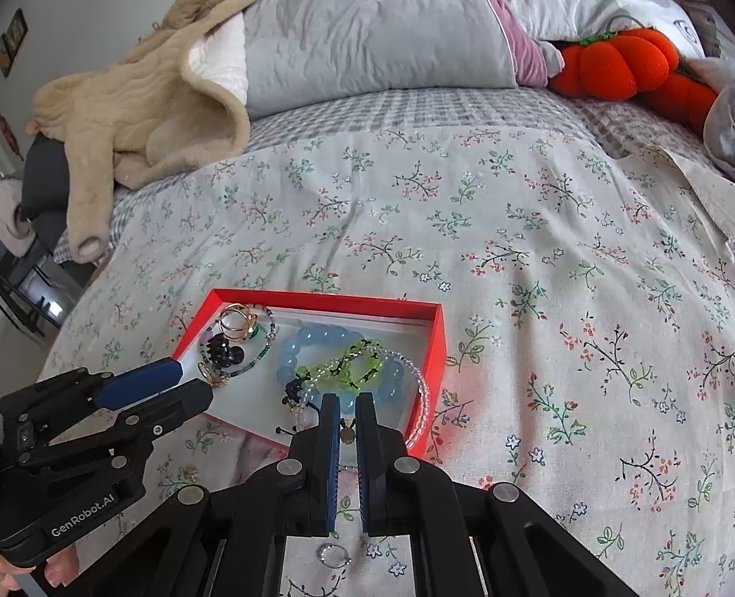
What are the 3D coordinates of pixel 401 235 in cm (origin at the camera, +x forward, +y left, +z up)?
(31.0, -3.4, 6.2)

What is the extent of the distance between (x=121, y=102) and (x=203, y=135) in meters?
0.452

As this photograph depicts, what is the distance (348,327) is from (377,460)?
116 mm

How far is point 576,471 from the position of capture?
5.44 inches

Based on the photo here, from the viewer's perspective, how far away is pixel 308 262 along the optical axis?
1.023ft

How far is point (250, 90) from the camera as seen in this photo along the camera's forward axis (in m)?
0.598

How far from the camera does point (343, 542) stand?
146mm

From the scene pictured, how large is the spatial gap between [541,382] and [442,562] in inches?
6.62

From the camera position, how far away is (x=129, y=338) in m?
0.315

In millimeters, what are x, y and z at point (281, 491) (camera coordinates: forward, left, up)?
(66, 20, -47)

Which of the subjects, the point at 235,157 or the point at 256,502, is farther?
the point at 235,157

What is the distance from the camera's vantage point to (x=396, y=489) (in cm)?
7.1

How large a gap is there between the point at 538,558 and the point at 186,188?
2.040ft

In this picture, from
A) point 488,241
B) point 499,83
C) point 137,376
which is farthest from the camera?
point 499,83

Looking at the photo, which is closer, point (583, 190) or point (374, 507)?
point (374, 507)

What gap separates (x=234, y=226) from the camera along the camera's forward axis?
0.429 meters

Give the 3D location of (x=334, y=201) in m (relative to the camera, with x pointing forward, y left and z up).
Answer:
(0.375, 0.039, 0.118)

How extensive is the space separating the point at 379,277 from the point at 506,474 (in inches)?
7.09

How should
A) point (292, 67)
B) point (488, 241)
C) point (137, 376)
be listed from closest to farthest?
point (137, 376) → point (488, 241) → point (292, 67)

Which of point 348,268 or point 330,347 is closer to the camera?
point 330,347

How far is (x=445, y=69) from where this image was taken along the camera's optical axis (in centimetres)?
48.5

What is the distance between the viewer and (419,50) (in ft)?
1.521

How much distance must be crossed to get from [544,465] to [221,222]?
494mm
